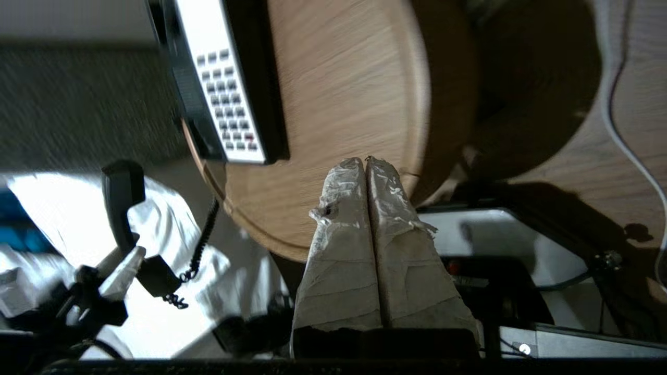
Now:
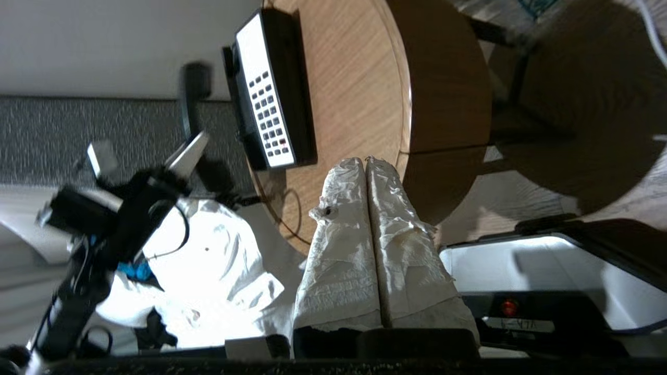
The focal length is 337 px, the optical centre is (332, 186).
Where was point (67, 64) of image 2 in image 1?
out of view
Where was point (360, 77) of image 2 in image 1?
[355, 77]
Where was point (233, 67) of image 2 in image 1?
[165, 27]
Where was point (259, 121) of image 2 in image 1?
[213, 106]
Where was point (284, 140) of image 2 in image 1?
[252, 136]
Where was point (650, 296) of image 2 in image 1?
[568, 260]
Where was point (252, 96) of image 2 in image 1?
[202, 74]
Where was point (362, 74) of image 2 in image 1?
[360, 74]
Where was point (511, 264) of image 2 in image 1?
[458, 232]
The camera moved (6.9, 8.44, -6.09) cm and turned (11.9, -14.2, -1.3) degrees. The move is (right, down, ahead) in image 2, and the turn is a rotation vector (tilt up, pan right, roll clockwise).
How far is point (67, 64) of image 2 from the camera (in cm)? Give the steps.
Match in image 1: out of view, so can't triangulate
Estimated depth ≈ 64.5 cm
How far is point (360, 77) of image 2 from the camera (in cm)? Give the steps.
Match in image 1: (355, 77)
Lens distortion: small
Without the rotation = (355, 77) rotated by (-11.9, 14.2, 1.3) degrees = (441, 149)
Disparity in x = 441 − 360 = 81 px
Pixels from centre = 441 − 332 = 109 px
Depth = (focal length × move right − pixels from centre × move ahead) / disparity = (337 × 6.9 − 109 × (-6.09)) / 81 = (2325.3 − (-663.81)) / 81 = 2989.11 / 81 = 36.9 cm
